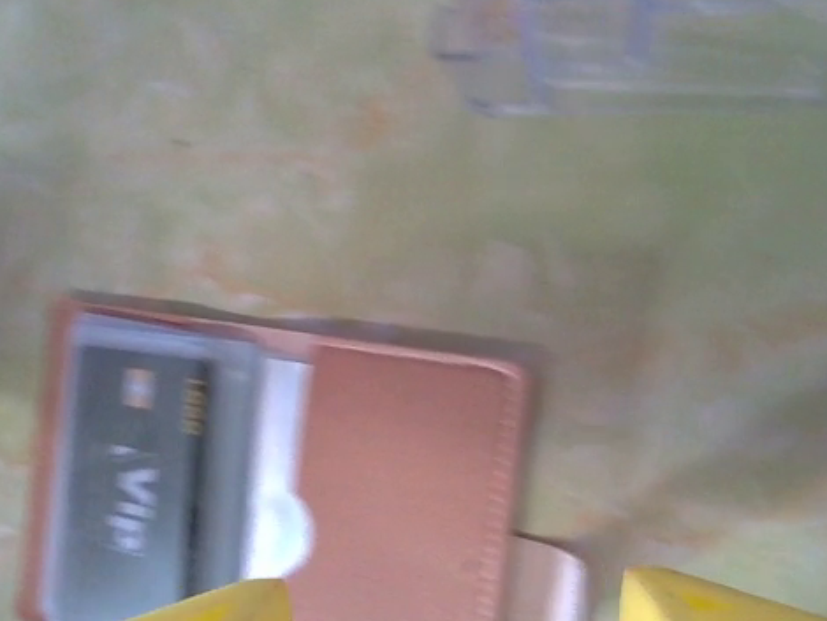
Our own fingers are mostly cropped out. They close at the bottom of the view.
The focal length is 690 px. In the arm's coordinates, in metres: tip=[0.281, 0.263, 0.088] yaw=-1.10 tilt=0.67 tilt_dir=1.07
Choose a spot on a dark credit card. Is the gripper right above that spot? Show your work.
Dark credit card: pixel (138, 477)
Going straight down, the gripper lands at: (578, 521)
Gap right in the picture ≈ -0.122 m
Gap up in the picture ≈ 0.008 m
Picture right, in the arm's axes = (cos(yaw), sin(yaw)) = (cos(-1.10), sin(-1.10)) = (0.454, -0.891)
Picture up, in the arm's axes = (-sin(yaw), cos(yaw)) = (0.891, 0.454)
Move = gap right × picture right + gap up × picture up = -0.122 × (0.454, -0.891) + 0.008 × (0.891, 0.454) = (-0.048, 0.112) m
New position = tip + move = (0.281, 0.263) + (-0.048, 0.112) = (0.233, 0.375) m
Distance to move = √((-0.048)² + 0.112²) = 0.122 m
Lined up (within 0.02 m)? 0.122 ≥ 0.02, so no
